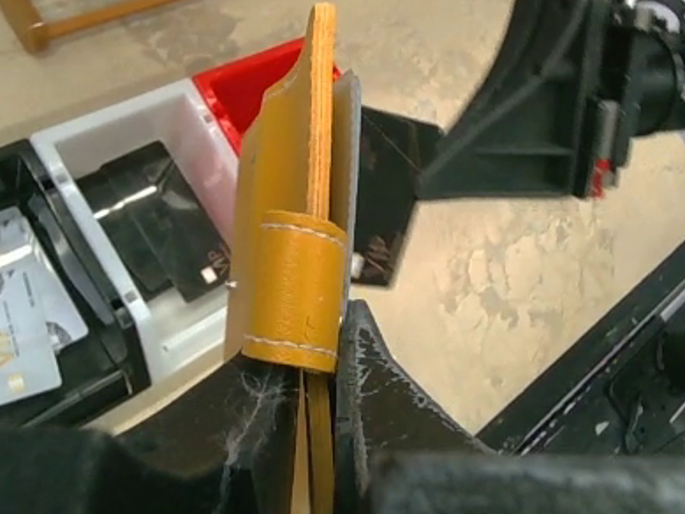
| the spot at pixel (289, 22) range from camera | 648 millimeters |
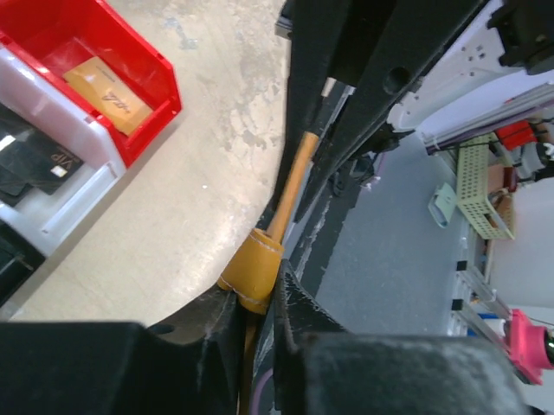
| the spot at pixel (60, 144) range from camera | 361 millimeters |
